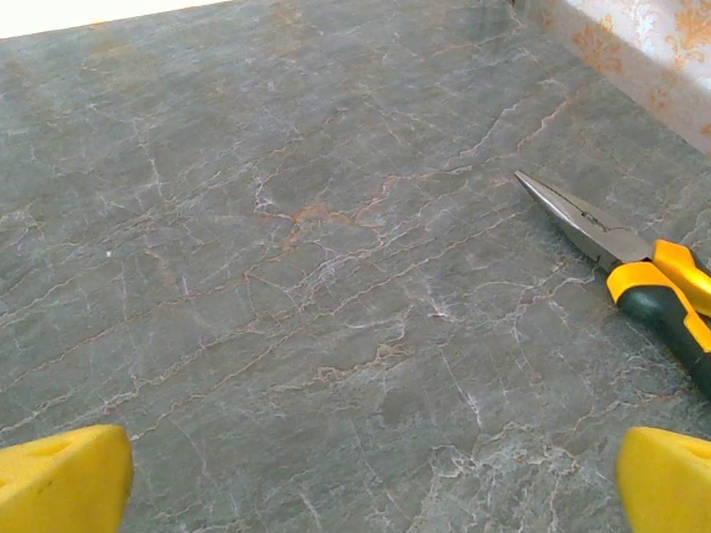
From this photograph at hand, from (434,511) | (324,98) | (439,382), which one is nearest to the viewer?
(434,511)

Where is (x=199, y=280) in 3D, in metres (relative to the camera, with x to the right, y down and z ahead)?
(-0.066, 0.006, 0.208)

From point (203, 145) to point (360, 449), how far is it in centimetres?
19.0

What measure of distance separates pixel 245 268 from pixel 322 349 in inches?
2.11

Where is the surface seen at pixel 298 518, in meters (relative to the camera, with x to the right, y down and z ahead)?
(-0.017, 0.077, 0.146)

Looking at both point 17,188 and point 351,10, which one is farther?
point 351,10

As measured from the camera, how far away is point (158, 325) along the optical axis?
194 mm

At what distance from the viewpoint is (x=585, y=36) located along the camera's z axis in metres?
0.384

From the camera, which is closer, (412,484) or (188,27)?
(412,484)

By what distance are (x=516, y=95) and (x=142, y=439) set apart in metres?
0.264

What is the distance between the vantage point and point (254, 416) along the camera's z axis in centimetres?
16.8

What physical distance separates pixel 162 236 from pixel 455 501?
16.7 cm

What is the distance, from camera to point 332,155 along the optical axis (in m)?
0.258

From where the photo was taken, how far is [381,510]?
0.146 m

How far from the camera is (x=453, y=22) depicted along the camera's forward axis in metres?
0.352

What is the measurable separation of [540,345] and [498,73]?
19.9cm

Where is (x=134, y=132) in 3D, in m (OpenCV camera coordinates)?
(-0.127, -0.077, 0.281)

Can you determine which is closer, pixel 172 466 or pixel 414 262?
pixel 172 466

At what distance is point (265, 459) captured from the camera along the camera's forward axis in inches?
6.22

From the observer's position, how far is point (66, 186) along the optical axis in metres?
0.253

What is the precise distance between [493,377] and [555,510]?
0.151 feet

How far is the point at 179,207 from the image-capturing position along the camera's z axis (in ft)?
0.782

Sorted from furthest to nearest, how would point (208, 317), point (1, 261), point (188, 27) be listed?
point (188, 27), point (1, 261), point (208, 317)
